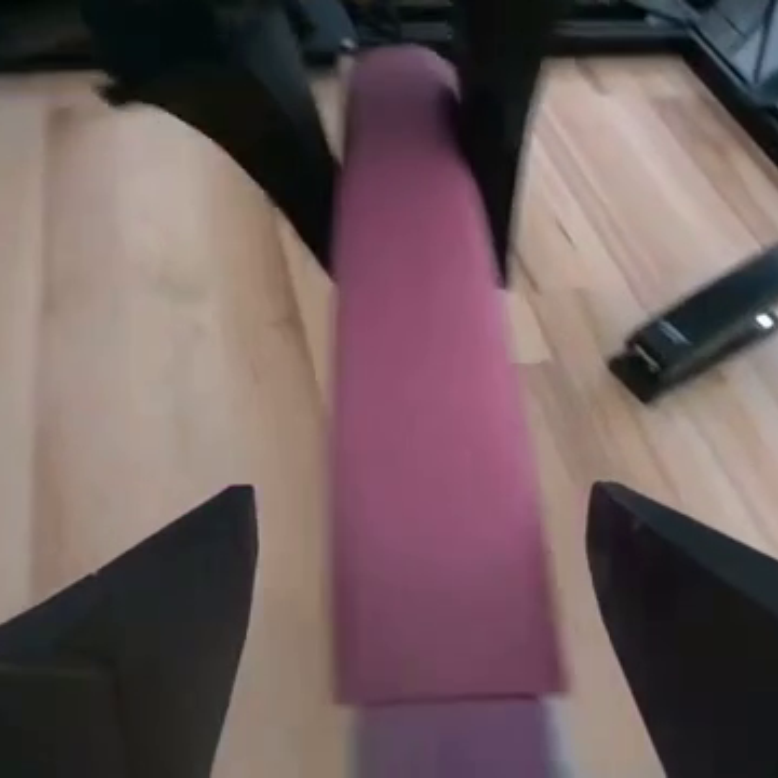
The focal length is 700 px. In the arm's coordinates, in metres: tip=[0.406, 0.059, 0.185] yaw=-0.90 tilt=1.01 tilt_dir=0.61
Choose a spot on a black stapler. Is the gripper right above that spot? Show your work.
Black stapler: pixel (714, 320)
Where the gripper would land: (428, 512)
Offset right in the image: about 0.190 m
Offset up in the image: about 0.203 m
Image right, in the arm's axes = (cos(yaw), sin(yaw)) = (cos(-0.90), sin(-0.90)) = (0.622, -0.783)
Image up, in the arm's axes = (-sin(yaw), cos(yaw)) = (0.783, 0.622)
Move = offset right * image right + offset up * image up = 0.190 * (0.622, -0.783) + 0.203 * (0.783, 0.622) = (0.277, -0.023) m
Target = tip + move = (0.406, 0.059) + (0.277, -0.023) = (0.683, 0.036) m
Length of the move = sqrt(0.277^2 + (-0.023)^2) = 0.278 m
Lined up (within 0.02 m)? 0.278 >= 0.02, so no
